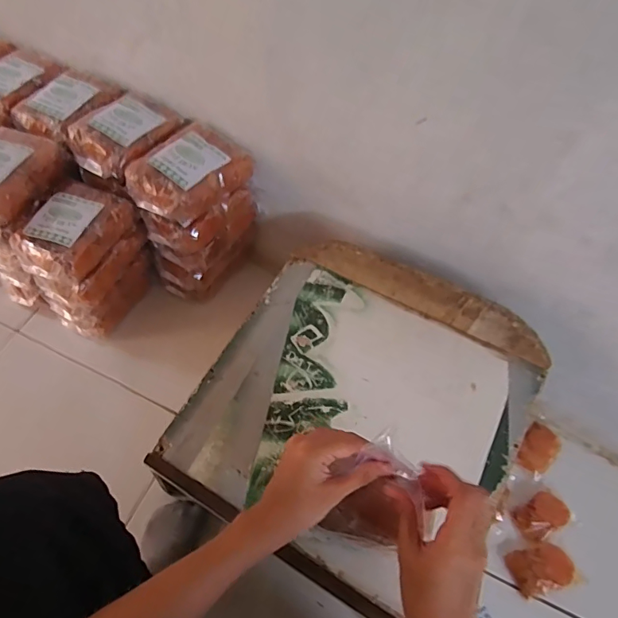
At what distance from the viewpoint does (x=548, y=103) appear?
0.54 metres

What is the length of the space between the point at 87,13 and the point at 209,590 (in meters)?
0.91

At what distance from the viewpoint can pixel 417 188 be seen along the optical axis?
674mm

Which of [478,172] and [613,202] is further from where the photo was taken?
[478,172]

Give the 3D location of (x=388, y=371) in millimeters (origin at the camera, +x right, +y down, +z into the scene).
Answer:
(103, 89, 672)

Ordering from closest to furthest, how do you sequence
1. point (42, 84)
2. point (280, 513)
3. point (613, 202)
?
point (280, 513) → point (613, 202) → point (42, 84)

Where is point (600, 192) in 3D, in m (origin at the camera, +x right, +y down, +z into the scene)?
(0.301, -0.122, 0.566)

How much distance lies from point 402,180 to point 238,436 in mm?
412

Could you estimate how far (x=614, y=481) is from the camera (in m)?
0.82

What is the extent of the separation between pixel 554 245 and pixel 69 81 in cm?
83.4

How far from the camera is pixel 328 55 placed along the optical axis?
2.018ft

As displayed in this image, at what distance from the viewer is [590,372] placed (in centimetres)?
76.6

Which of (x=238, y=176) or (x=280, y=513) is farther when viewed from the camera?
(x=238, y=176)

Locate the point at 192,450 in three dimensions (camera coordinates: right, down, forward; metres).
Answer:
(-0.156, 0.187, 0.582)

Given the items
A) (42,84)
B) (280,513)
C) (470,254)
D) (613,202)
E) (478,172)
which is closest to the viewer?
(280,513)

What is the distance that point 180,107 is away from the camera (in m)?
0.81

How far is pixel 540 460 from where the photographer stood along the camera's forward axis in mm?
803

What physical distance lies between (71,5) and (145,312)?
55.5 centimetres

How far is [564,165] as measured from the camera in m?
0.57

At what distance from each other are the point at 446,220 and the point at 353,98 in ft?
0.68

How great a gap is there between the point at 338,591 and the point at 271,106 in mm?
652

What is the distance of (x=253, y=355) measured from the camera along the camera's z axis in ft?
2.19
